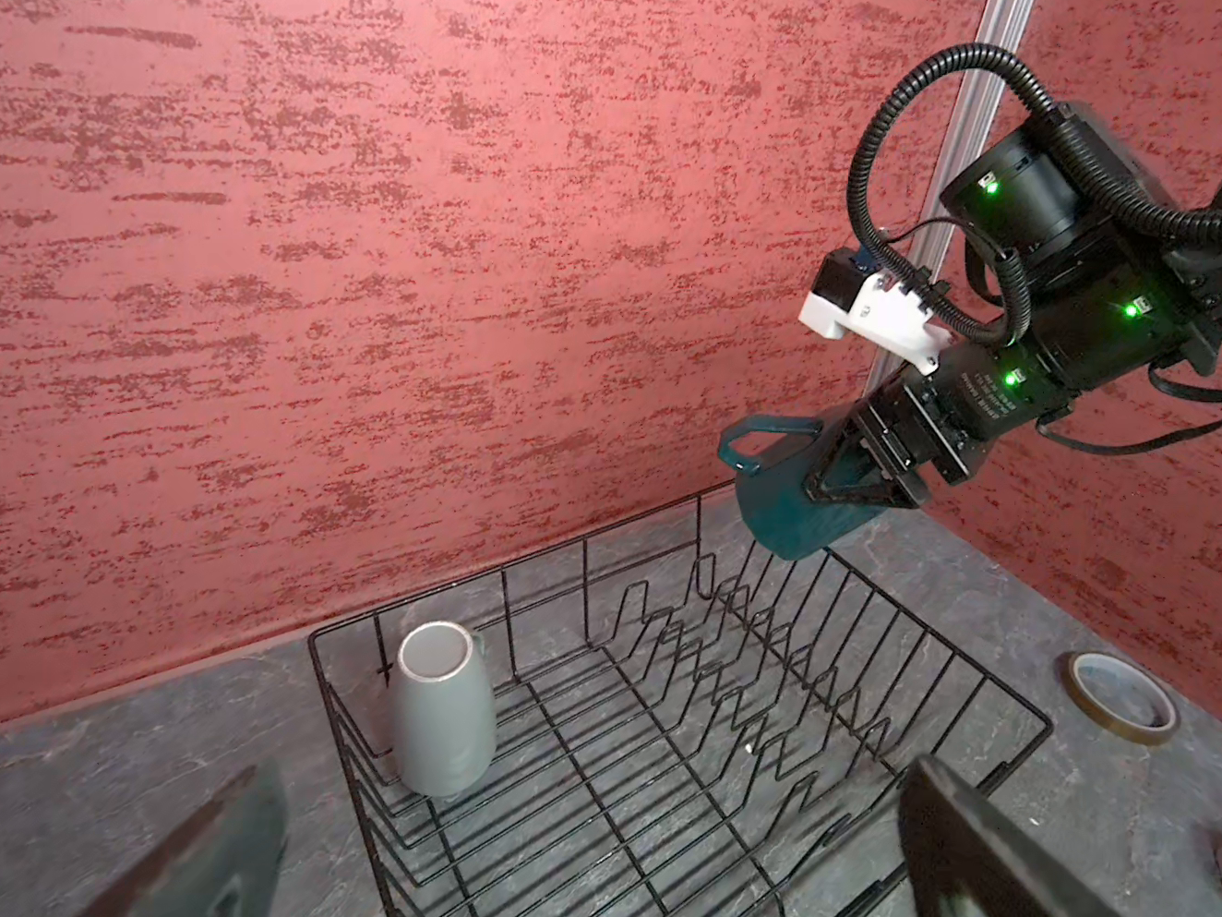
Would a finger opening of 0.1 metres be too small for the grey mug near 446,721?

no

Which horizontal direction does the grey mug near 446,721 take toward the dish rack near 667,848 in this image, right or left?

right

